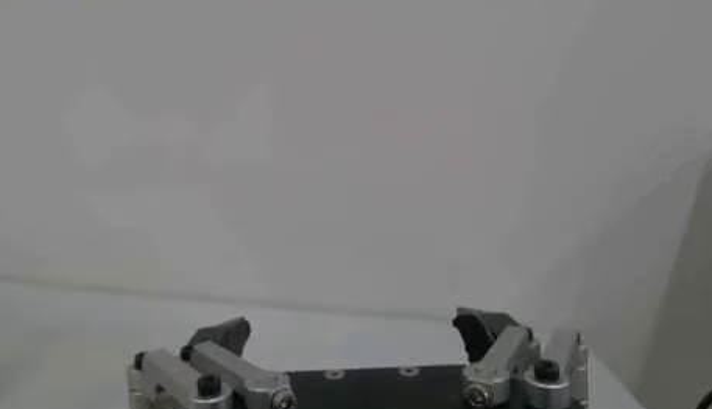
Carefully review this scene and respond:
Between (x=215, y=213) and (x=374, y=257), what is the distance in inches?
7.18

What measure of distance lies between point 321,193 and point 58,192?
0.975 feet

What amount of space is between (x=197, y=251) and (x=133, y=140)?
0.459 ft

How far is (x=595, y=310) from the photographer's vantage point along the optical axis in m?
0.58

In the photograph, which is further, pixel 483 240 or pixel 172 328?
pixel 483 240

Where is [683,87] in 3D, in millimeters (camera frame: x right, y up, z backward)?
(326, 117, -529)

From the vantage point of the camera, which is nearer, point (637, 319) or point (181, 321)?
point (181, 321)

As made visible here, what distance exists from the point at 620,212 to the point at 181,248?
18.89 inches

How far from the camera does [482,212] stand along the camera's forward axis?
55.9cm

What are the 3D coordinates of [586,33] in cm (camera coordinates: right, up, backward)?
(22.7, 16.9, -51.8)

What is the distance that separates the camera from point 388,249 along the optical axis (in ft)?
1.87

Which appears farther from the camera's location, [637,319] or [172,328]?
[637,319]

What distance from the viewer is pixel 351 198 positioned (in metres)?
0.56

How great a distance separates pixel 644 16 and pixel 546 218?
8.61 inches

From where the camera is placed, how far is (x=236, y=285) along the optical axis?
0.58 metres

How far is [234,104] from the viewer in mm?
534

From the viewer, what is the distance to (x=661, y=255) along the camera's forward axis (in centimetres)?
56.7

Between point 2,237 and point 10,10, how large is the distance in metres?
0.25

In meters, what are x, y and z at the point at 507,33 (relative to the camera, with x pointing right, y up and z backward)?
(0.149, 0.170, -0.518)

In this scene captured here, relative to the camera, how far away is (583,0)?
20.12 inches

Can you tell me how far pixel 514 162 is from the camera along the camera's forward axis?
54.7cm
